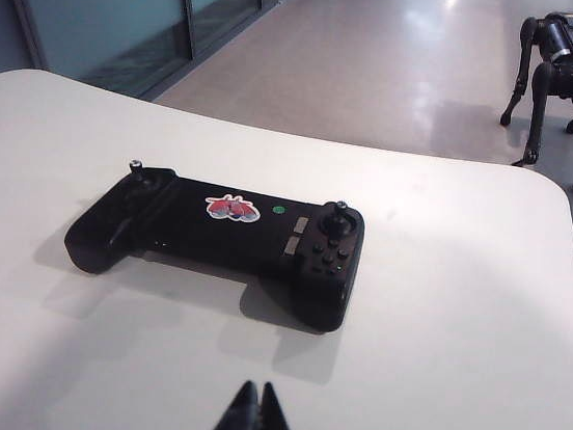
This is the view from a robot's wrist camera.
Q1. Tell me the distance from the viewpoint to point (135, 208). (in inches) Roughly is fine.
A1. Looks like 15in.

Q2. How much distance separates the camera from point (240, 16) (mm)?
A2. Around 2794mm.

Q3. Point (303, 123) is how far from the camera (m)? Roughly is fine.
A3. 1.97m.

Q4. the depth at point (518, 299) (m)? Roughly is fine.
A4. Roughly 0.36m from the viewpoint.

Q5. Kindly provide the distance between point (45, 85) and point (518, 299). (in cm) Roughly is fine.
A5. Just about 59cm.

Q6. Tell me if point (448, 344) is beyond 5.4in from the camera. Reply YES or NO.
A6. YES.

